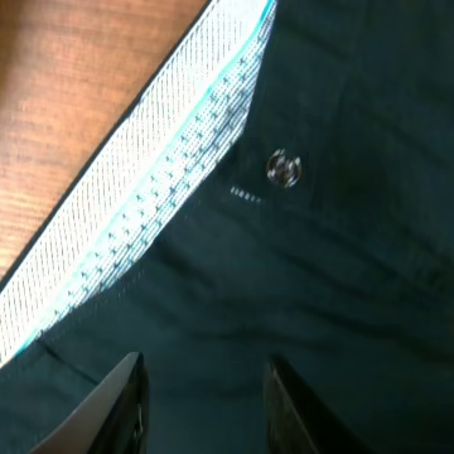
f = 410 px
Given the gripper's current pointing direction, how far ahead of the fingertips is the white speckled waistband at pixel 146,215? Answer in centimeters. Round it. Close to 9 cm.
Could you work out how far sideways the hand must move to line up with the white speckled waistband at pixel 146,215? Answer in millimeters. 26 mm left, approximately.
